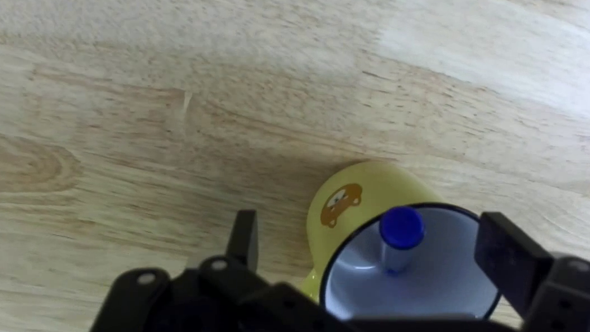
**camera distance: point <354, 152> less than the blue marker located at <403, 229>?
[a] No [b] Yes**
a

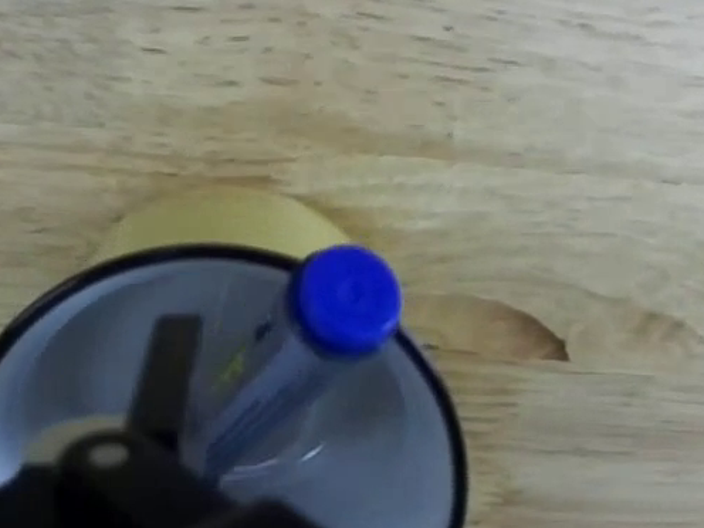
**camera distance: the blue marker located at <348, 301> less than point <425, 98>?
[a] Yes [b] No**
a

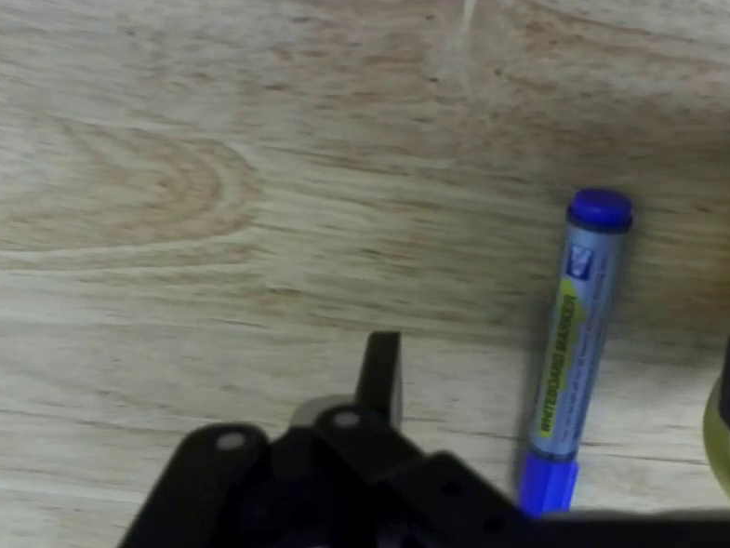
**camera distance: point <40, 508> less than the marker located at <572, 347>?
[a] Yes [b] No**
b

